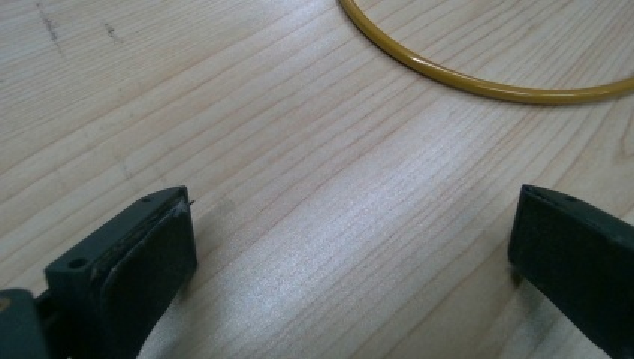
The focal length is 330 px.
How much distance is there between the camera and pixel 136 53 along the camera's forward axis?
5.38 inches

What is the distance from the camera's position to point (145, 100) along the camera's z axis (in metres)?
0.126

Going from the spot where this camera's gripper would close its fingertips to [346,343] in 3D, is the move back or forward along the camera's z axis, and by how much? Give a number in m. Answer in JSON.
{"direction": "back", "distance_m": 0.022}

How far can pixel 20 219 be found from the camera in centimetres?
10.7

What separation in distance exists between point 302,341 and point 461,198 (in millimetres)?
68

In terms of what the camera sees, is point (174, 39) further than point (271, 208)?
Yes

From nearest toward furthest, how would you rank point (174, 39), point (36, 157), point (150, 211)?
1. point (150, 211)
2. point (36, 157)
3. point (174, 39)

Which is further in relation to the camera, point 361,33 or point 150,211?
point 361,33

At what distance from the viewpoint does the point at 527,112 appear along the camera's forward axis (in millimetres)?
122

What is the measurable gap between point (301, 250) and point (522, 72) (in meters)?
0.113

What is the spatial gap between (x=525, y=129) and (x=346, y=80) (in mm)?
69

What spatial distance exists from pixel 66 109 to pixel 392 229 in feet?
0.429

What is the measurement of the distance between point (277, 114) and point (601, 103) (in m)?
0.124

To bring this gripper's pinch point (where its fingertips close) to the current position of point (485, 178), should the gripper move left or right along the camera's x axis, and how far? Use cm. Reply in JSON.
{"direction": "right", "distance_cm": 4.8}

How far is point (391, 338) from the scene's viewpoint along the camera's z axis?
0.092m

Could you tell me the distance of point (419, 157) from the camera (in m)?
0.115

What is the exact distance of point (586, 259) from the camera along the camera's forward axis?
65mm

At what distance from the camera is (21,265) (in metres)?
0.101

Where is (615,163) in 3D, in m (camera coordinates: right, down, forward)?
(0.104, -0.006, 0.113)

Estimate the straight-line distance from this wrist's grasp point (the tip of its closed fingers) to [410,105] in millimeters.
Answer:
46

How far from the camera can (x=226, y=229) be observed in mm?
105

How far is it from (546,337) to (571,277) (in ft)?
0.114

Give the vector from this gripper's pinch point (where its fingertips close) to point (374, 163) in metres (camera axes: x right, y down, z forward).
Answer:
(0.011, -0.013, 0.001)

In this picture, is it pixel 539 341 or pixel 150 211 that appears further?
pixel 539 341

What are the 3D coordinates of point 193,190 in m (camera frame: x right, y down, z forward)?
(-0.042, 0.004, 0.111)

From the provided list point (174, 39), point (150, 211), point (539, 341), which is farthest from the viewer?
point (174, 39)

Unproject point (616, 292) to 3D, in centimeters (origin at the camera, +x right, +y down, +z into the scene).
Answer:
(5.6, 2.1, 6.0)
